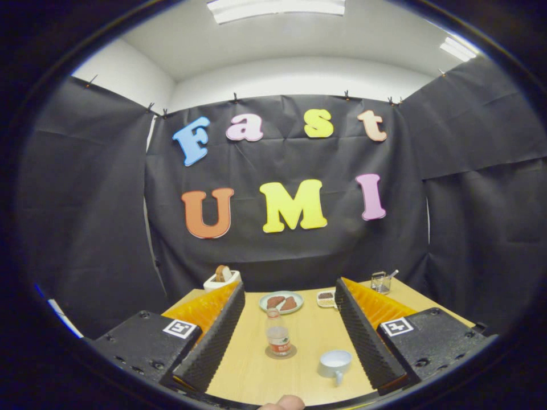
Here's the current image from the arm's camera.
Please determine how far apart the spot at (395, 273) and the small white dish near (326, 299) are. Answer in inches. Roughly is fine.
13 in
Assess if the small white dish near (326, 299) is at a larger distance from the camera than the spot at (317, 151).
no
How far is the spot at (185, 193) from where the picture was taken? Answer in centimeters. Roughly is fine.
103 cm
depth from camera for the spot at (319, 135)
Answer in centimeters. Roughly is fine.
105 cm
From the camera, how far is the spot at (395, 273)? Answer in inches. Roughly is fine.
24 in
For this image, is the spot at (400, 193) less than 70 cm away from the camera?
no
